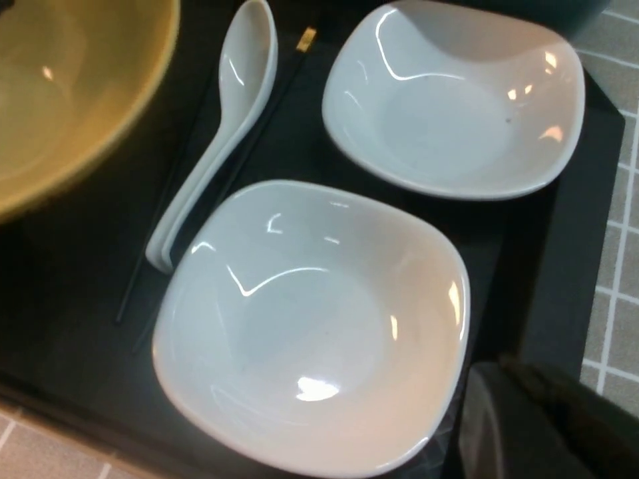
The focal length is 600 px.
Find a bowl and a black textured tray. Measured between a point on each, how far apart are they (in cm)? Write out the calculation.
Bowl: at (313, 326), depth ≈ 29.4 cm
Black textured tray: at (20, 303), depth ≈ 30.2 cm
Gap in the image plane ≈ 14.6 cm
Depth gap = 30.2 - 29.4 = 0.8 cm
Straight-line distance = √(gap in the image plane² + depth gap²) = √(14.6² + 0.8²) = 14.6 cm
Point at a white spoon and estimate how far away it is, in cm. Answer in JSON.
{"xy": [250, 48], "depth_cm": 35.5}
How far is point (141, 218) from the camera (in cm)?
32.6
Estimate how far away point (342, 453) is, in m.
0.244
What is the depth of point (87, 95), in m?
0.344
